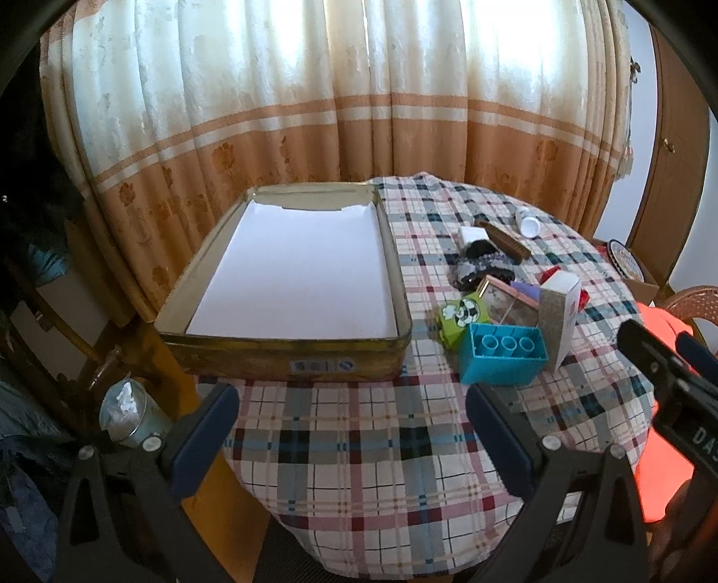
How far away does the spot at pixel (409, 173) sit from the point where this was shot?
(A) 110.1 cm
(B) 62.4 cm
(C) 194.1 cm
B

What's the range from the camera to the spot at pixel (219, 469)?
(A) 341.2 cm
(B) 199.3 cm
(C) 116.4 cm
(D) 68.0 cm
D

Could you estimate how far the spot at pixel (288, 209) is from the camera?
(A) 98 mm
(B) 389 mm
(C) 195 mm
B

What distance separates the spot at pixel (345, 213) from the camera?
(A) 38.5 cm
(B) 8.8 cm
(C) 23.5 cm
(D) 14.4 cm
A

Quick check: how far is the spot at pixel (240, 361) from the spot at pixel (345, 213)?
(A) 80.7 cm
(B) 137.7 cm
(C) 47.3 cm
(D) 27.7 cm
D

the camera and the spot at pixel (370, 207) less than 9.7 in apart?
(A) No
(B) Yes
A

